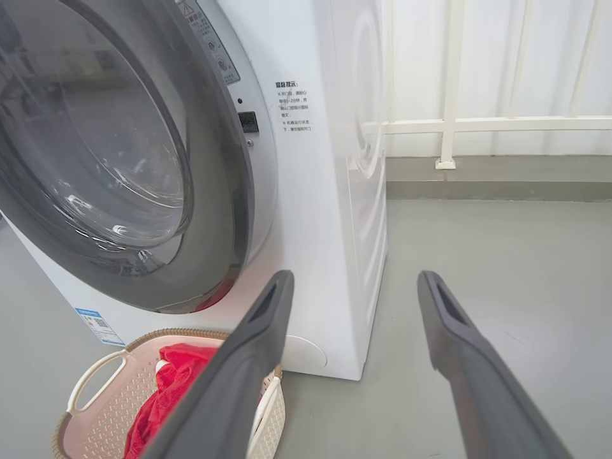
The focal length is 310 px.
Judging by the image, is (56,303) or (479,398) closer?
(479,398)

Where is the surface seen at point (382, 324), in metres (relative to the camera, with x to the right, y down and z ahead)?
(0.176, 0.222, 0.700)

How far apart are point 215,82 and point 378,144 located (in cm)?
42.3

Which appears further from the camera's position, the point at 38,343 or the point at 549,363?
the point at 38,343

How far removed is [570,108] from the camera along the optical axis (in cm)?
102.6

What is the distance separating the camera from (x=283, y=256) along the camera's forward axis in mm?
442

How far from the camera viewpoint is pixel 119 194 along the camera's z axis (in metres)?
0.539

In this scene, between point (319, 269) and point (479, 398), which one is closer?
point (479, 398)

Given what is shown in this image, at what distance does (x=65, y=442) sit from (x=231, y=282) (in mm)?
337

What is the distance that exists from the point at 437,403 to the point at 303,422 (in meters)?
0.245

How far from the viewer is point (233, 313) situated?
54.6 centimetres

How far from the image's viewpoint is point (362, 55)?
464 millimetres

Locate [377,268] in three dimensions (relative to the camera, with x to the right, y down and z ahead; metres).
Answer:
(0.169, 0.094, 0.730)

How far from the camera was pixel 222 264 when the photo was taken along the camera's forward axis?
434mm

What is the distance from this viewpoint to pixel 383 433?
1.611 feet

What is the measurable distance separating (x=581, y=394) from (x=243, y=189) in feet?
2.162

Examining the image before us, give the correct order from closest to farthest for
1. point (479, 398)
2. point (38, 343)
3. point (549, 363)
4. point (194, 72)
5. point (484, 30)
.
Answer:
point (479, 398) → point (194, 72) → point (549, 363) → point (38, 343) → point (484, 30)

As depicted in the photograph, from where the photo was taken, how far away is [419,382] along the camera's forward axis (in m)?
0.558

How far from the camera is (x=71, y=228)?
547 mm

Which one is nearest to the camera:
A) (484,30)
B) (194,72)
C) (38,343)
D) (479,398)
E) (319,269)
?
(479,398)

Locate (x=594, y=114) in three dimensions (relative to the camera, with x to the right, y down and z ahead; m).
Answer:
(1.057, -0.432, 1.035)

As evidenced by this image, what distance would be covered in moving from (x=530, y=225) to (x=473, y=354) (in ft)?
3.661

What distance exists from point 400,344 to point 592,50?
3.830ft
